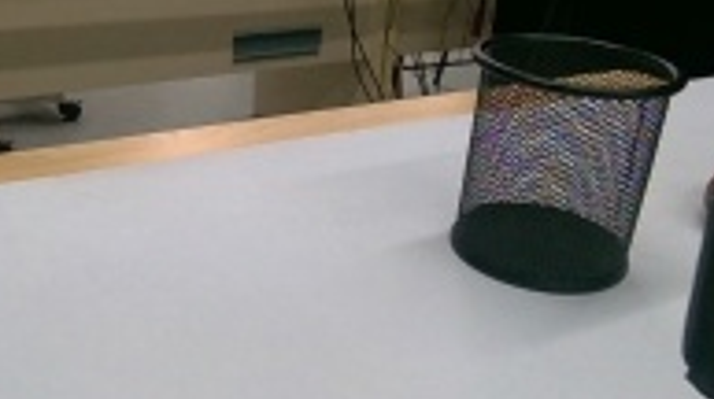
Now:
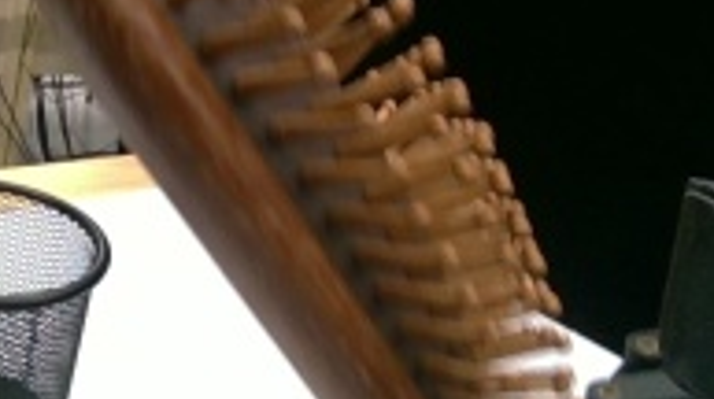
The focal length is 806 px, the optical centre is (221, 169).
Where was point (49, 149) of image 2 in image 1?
hidden
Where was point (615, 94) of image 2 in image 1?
out of view
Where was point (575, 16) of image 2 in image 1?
out of view
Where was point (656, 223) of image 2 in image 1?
out of view
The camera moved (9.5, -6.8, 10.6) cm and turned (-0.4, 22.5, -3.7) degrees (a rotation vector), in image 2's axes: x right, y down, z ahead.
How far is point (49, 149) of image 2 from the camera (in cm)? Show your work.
Match in image 1: hidden, so can't triangulate
Estimated depth ≈ 196.2 cm
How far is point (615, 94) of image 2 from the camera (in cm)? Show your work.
Match in image 1: out of view, so can't triangulate
Estimated depth ≈ 120.2 cm
